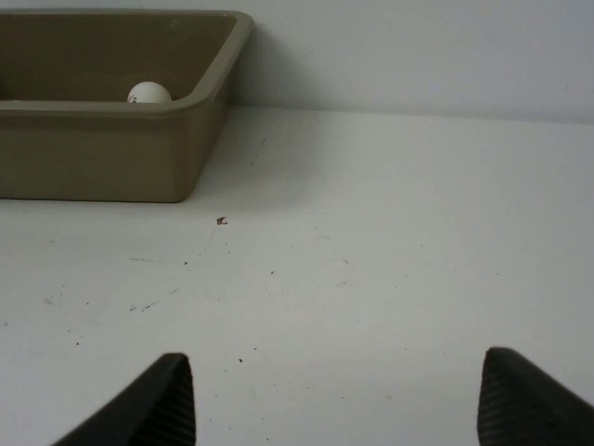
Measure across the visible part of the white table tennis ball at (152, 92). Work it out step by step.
Actual size ≈ 3.5 cm
Opposite edges: (129, 92), (168, 92)
Apparent size = 168 - 129 = 39 px
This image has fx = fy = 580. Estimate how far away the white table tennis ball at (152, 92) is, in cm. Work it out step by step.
Depth = focal length · actual size / apparent size = 580 · 3.5 / 39 = 52.1 cm
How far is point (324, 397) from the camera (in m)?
0.296
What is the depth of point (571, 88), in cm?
54.0
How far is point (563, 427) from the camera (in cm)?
8.5
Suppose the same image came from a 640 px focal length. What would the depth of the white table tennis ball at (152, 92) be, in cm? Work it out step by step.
Depth = focal length · actual size / apparent size = 640 · 3.5 / 39 = 57.4 cm
